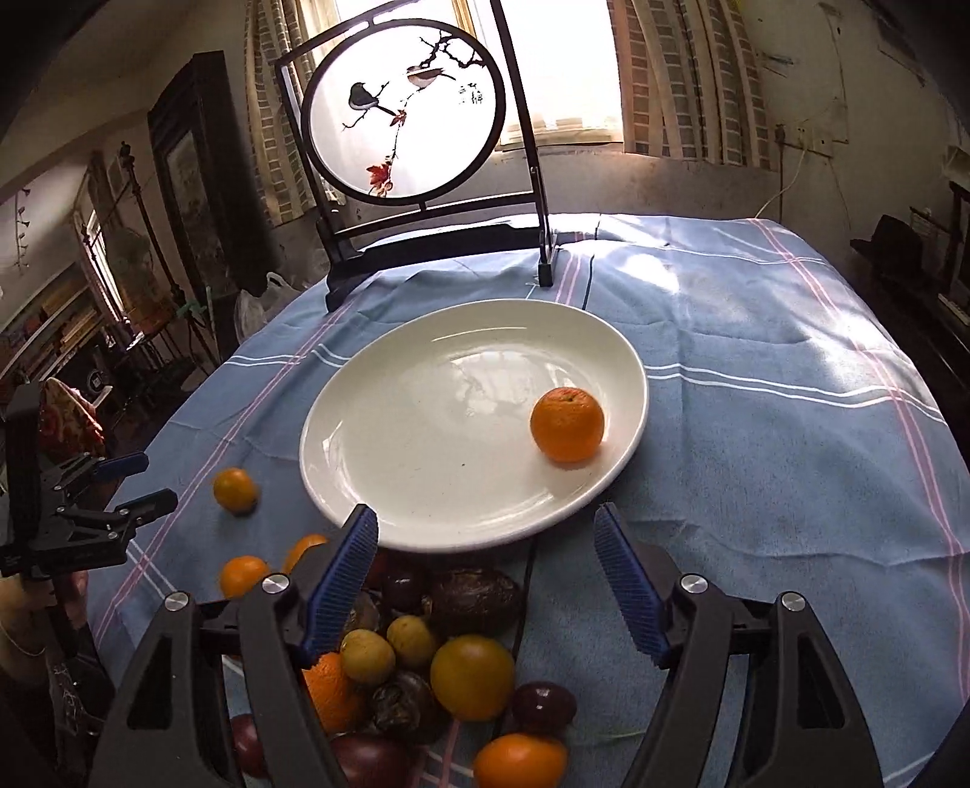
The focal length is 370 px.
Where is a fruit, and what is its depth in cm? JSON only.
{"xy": [567, 422], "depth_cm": 21.2}
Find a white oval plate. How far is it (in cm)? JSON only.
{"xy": [419, 430], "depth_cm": 28.3}
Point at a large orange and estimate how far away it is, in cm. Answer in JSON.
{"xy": [341, 710], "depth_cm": 11.7}
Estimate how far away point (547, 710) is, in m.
0.113
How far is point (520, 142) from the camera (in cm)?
92.0
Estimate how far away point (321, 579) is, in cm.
7.5
